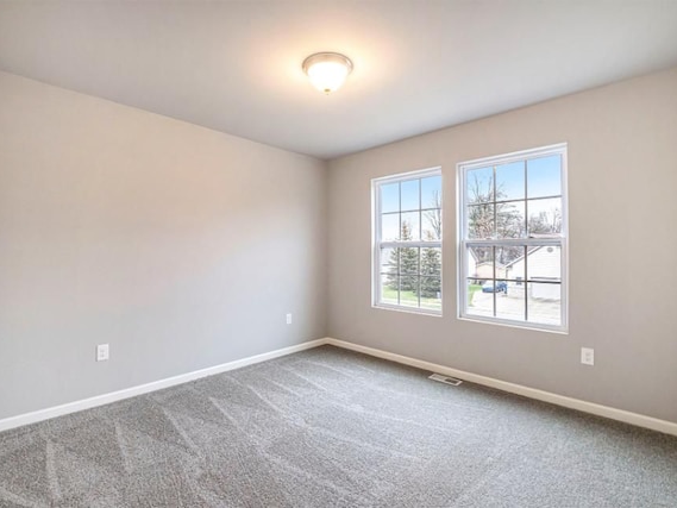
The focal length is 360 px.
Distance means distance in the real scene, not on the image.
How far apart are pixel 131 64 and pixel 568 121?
3.17 m

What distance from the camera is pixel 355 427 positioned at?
252cm

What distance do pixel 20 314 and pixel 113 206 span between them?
983 millimetres

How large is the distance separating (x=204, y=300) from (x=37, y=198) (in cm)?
152

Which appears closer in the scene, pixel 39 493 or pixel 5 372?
pixel 39 493

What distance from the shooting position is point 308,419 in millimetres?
2631

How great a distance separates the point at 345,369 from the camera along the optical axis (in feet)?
12.2

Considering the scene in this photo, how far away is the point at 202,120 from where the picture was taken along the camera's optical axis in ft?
10.8

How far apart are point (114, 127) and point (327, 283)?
2861 millimetres

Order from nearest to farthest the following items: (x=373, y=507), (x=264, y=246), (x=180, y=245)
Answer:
(x=373, y=507)
(x=180, y=245)
(x=264, y=246)

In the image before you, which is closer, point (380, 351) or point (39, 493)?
point (39, 493)

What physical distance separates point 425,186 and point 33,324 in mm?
3583

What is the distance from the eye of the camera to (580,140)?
9.28ft

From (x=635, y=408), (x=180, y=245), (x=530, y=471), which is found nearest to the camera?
(x=530, y=471)

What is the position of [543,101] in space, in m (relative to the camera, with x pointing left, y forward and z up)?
(-1.63, 2.97, 1.22)

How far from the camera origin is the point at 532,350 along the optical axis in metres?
3.07

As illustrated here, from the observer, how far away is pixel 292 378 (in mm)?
3419

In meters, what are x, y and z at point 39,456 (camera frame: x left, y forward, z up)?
(1.76, 2.09, -1.19)

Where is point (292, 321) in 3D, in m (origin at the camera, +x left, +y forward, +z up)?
(0.55, 4.30, -0.80)

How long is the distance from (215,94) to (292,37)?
3.19 feet

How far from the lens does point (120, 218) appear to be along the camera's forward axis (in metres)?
2.91

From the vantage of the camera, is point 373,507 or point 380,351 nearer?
point 373,507

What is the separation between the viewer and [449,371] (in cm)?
355
